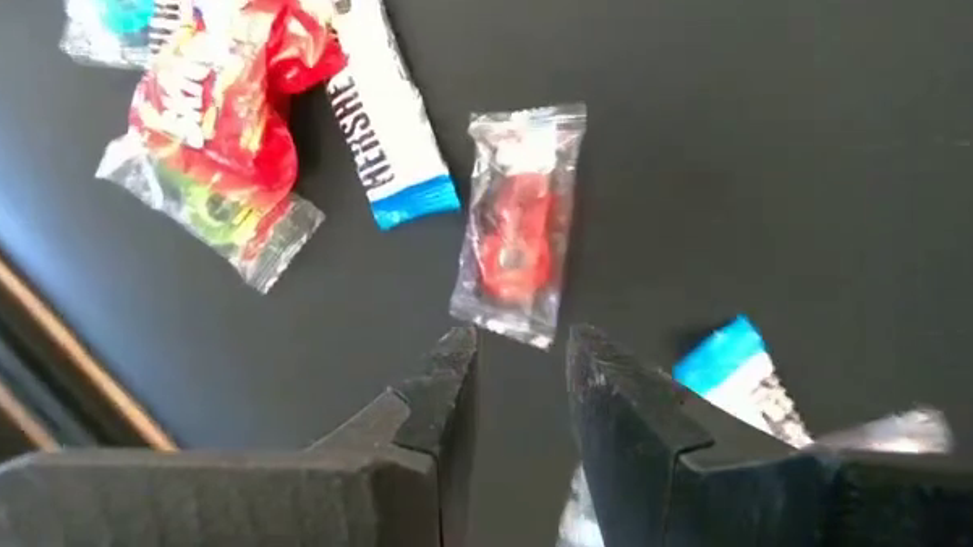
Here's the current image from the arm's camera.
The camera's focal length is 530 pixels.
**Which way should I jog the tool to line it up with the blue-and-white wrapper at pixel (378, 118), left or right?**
From what I can see, left.

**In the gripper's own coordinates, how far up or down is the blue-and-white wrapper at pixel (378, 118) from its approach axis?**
The gripper's vertical error to the blue-and-white wrapper at pixel (378, 118), expressed in its own frame, is 40 mm up.

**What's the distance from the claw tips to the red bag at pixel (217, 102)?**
Around 138 mm to the red bag at pixel (217, 102).

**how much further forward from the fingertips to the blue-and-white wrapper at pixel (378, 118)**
About 85 mm.

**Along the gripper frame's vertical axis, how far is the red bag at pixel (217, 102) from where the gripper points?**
The gripper's vertical error to the red bag at pixel (217, 102), expressed in its own frame, is 45 mm up.

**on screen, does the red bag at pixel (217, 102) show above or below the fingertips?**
In the photo, the red bag at pixel (217, 102) is above the fingertips.

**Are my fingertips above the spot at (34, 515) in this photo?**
Yes.

